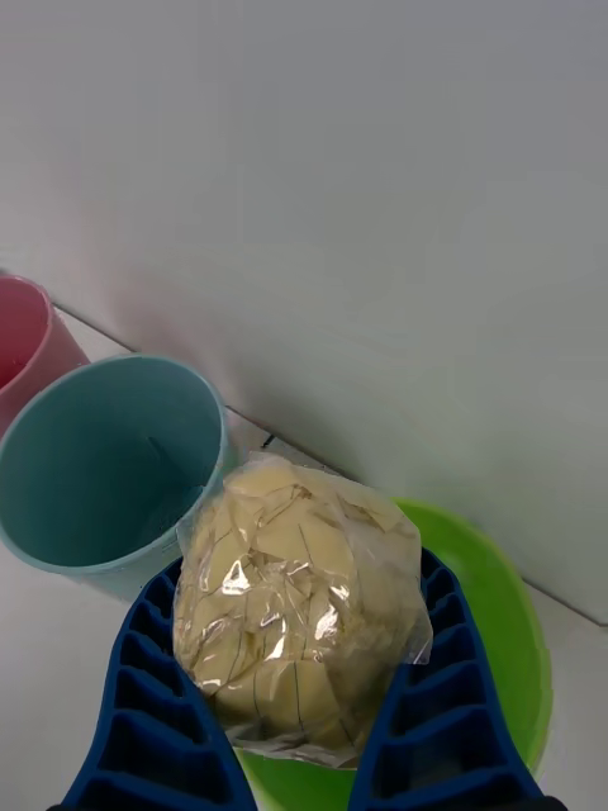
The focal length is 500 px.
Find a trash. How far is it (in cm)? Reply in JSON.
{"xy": [293, 607], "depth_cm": 9.4}
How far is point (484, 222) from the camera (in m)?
0.245
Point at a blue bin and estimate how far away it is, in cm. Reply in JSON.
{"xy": [107, 474], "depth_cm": 45.6}
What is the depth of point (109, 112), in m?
0.360
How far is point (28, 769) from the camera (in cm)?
42.5
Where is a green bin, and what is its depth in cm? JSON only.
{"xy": [508, 660], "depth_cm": 28.0}
